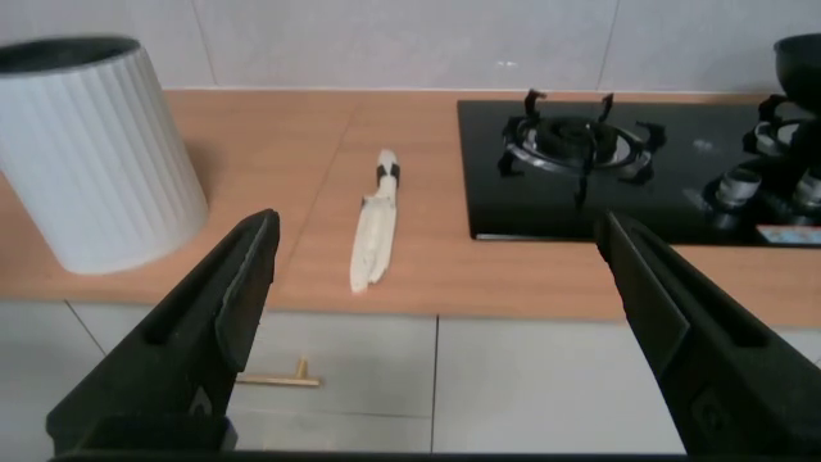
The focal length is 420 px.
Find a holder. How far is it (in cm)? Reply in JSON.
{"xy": [95, 146], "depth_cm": 34.8}
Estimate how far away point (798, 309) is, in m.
0.379
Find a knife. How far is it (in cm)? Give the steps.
Position in the image: (376, 221)
Edge pixels: (358, 219), (395, 225)
Apparent size = √((395 - 358)² + (225 - 219)²) = 37 px
Physical size ≈ 4.3 cm
Depth = focal length × physical size / apparent size = 420 × 4.3 / 37 = 48.8 cm
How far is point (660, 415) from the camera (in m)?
0.531
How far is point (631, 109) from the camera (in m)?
0.736
